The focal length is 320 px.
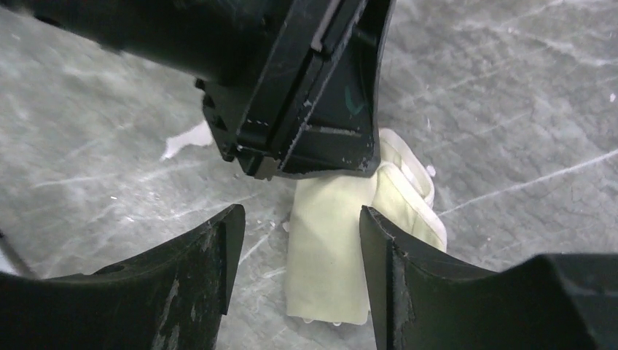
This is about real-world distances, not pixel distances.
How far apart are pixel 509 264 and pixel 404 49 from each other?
0.150m

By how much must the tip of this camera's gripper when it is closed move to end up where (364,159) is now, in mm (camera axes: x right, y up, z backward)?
(32, 26, -16)

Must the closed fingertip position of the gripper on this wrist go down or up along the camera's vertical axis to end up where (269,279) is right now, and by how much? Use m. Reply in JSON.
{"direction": "down", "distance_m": 0.045}

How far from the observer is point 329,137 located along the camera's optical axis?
14.1 cm

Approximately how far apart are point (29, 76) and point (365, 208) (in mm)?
227

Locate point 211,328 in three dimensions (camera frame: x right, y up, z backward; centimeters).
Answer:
(-3.3, -5.0, -10.1)

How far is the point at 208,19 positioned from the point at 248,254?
14.1cm

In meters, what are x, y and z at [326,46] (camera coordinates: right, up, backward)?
(0.004, 0.040, -0.100)

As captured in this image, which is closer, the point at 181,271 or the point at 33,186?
the point at 181,271

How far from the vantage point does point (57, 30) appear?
20.3 cm

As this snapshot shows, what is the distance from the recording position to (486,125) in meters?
0.201

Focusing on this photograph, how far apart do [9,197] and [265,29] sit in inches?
8.22

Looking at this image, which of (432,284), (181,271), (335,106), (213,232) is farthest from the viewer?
(335,106)

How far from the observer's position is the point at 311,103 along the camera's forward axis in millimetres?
112

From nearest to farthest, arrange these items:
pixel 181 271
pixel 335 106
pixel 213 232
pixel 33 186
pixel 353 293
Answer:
1. pixel 181 271
2. pixel 213 232
3. pixel 335 106
4. pixel 353 293
5. pixel 33 186

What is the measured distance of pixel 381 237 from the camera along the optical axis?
10.1 cm

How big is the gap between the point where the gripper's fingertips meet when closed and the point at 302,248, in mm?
29

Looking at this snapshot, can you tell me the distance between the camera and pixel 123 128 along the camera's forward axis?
0.649 ft

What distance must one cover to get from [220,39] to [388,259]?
0.078m

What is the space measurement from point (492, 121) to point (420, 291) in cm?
17.6

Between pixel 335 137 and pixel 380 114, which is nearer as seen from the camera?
pixel 335 137

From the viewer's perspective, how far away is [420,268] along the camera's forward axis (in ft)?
0.234

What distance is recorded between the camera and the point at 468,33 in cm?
20.7

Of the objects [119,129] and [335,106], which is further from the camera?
[119,129]

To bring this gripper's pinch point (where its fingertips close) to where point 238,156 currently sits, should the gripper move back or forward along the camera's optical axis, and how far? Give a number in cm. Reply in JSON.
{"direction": "back", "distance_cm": 4.2}

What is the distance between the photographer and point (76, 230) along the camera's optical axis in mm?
192

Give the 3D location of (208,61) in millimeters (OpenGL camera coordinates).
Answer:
(-32, 34, -95)
